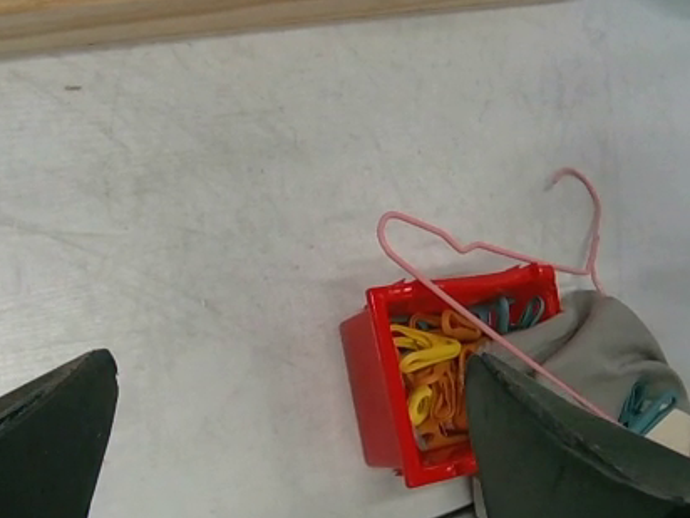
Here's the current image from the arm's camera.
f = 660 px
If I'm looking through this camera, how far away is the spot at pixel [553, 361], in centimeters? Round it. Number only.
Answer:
45
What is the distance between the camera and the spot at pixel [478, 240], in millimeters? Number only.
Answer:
530
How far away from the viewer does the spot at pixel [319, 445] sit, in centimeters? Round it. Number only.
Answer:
44
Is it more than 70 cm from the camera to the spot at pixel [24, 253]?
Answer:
no
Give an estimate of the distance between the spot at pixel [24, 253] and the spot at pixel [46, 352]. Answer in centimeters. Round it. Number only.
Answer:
6
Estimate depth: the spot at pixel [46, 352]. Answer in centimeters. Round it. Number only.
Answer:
39
